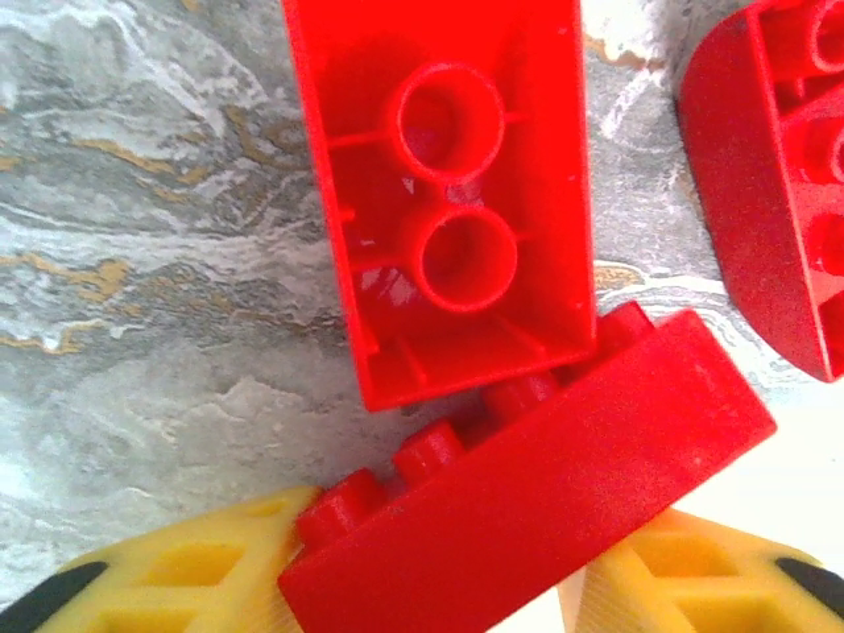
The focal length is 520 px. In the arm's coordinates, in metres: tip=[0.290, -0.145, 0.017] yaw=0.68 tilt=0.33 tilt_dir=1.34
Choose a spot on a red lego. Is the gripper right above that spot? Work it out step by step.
Red lego: pixel (499, 504)
Where the gripper would land: (435, 511)
Offset right in the image ~ 0.002 m
Offset up in the image ~ 0.019 m
Image right, in the arm's axes = (cos(yaw), sin(yaw)) = (cos(0.68), sin(0.68)) = (0.778, 0.629)
Image up, in the arm's axes = (-sin(yaw), cos(yaw)) = (-0.629, 0.778)
Move = offset right * image right + offset up * image up = 0.002 * (0.778, 0.629) + 0.019 * (-0.629, 0.778) = (-0.010, 0.016) m
New position = tip + move = (0.290, -0.145) + (-0.010, 0.016) = (0.280, -0.129) m
Distance to move = sqrt((-0.010)**2 + 0.016**2) = 0.019 m
Lined up (within 0.02 m)? 0.019 < 0.02, so yes
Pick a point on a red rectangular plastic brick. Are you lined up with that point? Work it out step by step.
Red rectangular plastic brick: pixel (446, 119)
Where the gripper would land: (435, 511)
Offset right in the image ~ 0.001 m
Offset up in the image ~ 0.066 m
Image right, in the arm's axes = (cos(yaw), sin(yaw)) = (cos(0.68), sin(0.68)) = (0.778, 0.629)
Image up, in the arm's axes = (-sin(yaw), cos(yaw)) = (-0.629, 0.778)
Move = offset right * image right + offset up * image up = 0.001 * (0.778, 0.629) + 0.066 * (-0.629, 0.778) = (-0.041, 0.052) m
New position = tip + move = (0.290, -0.145) + (-0.041, 0.052) = (0.249, -0.093) m
Distance to move = sqrt((-0.041)**2 + 0.052**2) = 0.066 m
Lined up (within 0.02 m)? 0.066 >= 0.02, so no
